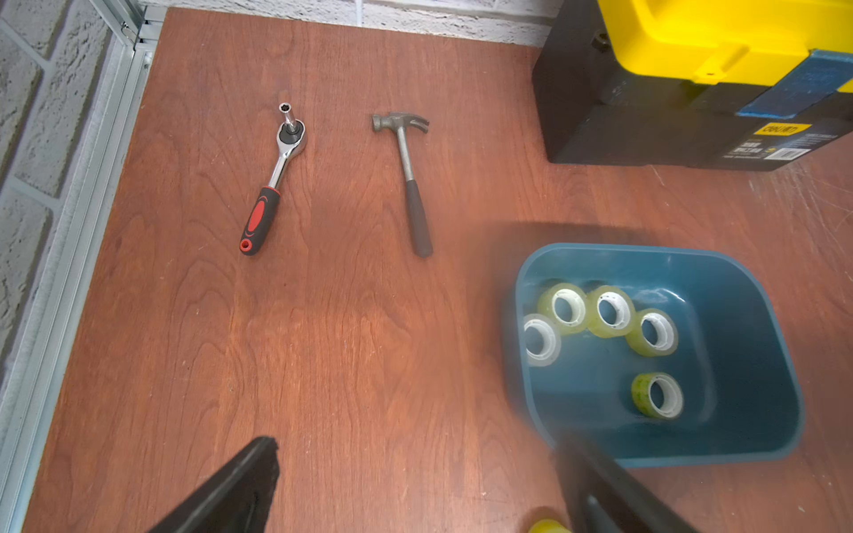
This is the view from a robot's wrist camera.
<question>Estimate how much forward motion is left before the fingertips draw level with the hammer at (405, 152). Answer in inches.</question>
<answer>11.8 inches</answer>
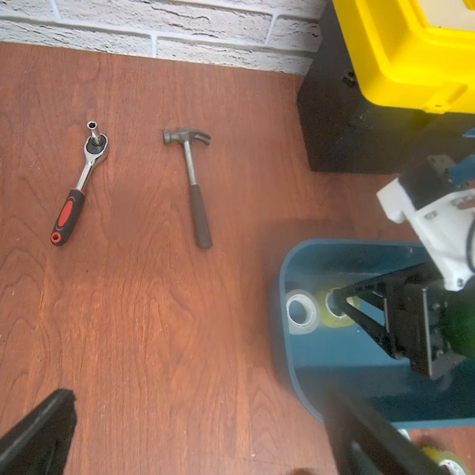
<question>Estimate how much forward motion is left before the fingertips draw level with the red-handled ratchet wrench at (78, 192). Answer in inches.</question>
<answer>10.0 inches</answer>
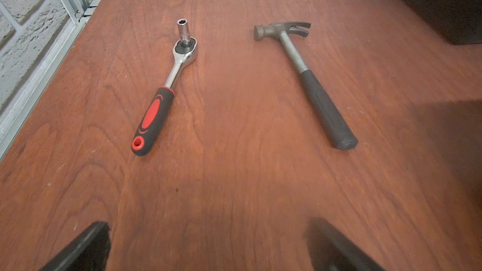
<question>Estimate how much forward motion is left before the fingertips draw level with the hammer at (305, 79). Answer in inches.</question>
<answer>5.5 inches</answer>
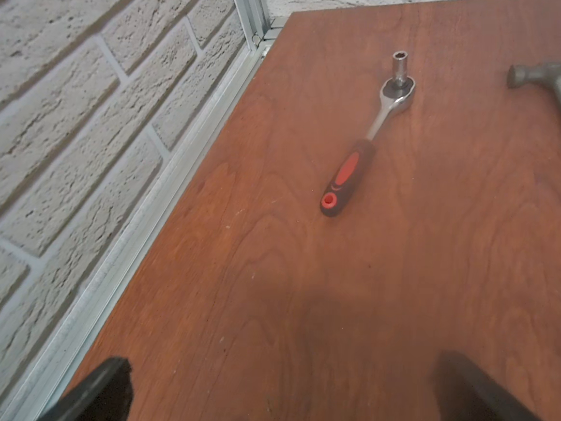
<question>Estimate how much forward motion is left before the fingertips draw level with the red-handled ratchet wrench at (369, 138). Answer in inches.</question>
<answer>7.5 inches</answer>
